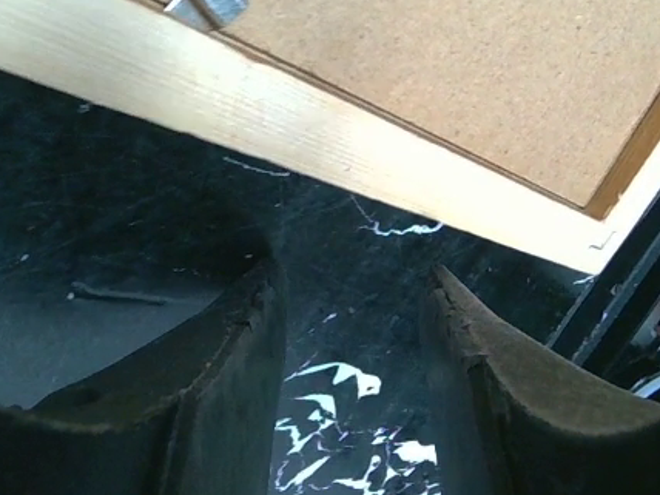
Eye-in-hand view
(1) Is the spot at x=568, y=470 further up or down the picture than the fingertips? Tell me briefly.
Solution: The spot at x=568, y=470 is further down in the picture.
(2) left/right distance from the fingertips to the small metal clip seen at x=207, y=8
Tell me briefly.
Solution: 0.021 m left, more or less.
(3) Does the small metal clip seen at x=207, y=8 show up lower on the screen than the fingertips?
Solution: No.
